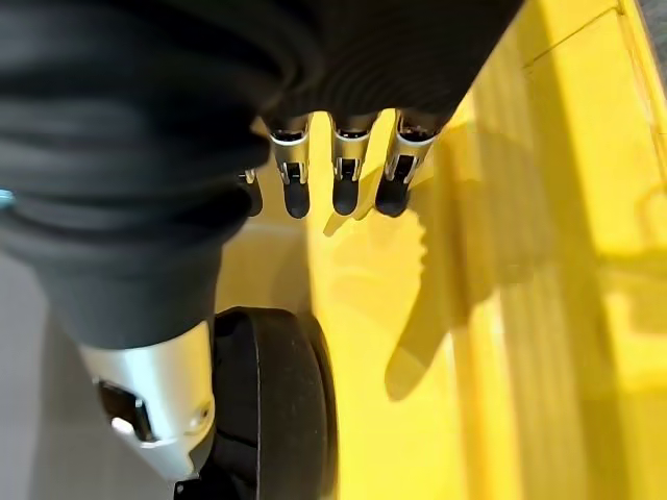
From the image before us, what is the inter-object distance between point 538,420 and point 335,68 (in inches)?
5.23

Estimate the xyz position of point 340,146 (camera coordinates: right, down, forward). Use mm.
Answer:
(8, -44, 121)

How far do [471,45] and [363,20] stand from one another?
23 millimetres

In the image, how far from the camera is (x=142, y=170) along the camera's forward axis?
45mm

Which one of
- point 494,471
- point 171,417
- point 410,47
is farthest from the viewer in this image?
point 494,471

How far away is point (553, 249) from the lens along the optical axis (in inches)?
5.42

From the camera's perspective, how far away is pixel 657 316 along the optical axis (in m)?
0.118

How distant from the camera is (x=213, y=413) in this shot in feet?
0.316

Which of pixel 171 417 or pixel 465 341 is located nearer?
pixel 171 417

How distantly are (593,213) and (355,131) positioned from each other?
0.338 feet

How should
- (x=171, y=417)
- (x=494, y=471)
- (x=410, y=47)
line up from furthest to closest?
(x=494, y=471), (x=171, y=417), (x=410, y=47)

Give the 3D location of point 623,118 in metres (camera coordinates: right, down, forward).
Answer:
(0.118, -0.057, 0.126)

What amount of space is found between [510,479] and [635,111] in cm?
14.3

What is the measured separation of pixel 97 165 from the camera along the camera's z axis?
43 millimetres

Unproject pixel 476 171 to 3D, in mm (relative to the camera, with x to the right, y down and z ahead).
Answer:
(62, -37, 129)

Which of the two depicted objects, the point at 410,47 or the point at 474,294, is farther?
the point at 474,294

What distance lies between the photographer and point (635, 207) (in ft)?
0.405

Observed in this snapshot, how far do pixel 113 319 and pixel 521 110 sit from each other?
0.560ft

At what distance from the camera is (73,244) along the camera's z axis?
4.9 centimetres

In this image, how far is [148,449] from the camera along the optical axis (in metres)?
0.088

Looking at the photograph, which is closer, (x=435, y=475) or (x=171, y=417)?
(x=171, y=417)

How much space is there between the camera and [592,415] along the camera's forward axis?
12.6 centimetres

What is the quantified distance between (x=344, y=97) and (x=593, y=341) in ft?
0.440
